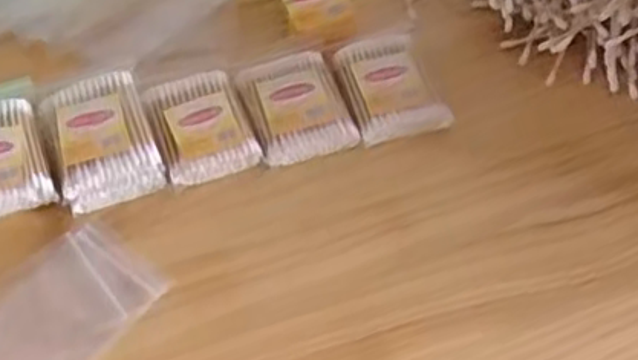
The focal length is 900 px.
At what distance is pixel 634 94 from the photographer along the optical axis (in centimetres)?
58.8

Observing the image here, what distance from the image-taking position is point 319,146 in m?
0.55

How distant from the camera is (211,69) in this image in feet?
1.88

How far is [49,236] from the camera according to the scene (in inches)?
20.31

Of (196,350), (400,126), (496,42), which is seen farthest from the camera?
(496,42)

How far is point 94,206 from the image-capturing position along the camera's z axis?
526 mm

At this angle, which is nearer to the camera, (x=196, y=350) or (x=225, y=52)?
(x=196, y=350)

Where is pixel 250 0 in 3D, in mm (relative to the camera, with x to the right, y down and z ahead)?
(-46, -120, 603)

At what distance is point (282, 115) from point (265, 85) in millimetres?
29

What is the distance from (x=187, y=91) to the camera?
1.849 ft

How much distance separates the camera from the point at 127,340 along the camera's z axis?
484mm

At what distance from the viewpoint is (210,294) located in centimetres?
49.9

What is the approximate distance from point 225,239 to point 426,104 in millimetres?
150

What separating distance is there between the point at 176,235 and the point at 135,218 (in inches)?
1.09

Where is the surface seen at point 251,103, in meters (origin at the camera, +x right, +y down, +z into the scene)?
(-0.042, -0.048, 0.559)

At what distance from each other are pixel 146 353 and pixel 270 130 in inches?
6.10

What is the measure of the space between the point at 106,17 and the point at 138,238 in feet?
0.53

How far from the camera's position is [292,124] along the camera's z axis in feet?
1.81

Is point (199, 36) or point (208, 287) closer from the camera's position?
point (208, 287)

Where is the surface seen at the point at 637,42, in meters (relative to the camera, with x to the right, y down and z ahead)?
(0.203, -0.088, 0.586)

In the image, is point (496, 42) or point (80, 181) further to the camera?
point (496, 42)

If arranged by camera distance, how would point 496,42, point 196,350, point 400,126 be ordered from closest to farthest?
point 196,350 → point 400,126 → point 496,42

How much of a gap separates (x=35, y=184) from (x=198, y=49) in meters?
0.14
